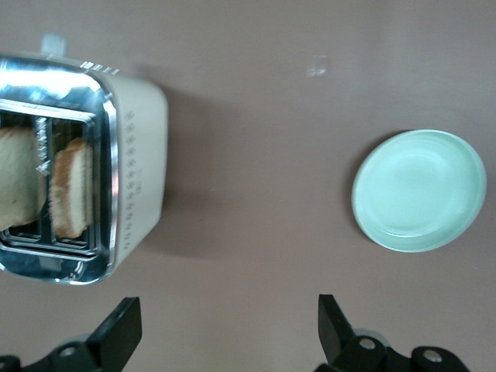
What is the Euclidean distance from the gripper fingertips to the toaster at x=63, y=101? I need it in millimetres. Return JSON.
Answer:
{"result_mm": 256}
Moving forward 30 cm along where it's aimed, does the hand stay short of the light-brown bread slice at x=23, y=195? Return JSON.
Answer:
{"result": false}
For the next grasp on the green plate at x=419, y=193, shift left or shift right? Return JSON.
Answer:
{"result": "right"}
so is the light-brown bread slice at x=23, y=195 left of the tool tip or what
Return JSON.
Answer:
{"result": true}
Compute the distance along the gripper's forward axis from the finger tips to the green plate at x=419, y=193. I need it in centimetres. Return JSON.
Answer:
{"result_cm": 32}
